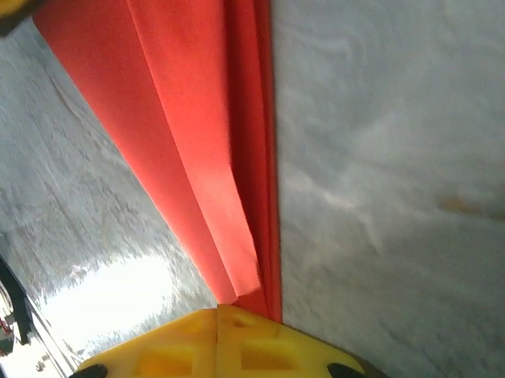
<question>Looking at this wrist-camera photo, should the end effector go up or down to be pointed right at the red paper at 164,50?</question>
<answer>up</answer>
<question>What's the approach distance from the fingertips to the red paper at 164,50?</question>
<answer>about 1.7 centimetres</answer>
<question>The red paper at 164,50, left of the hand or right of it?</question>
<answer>left</answer>
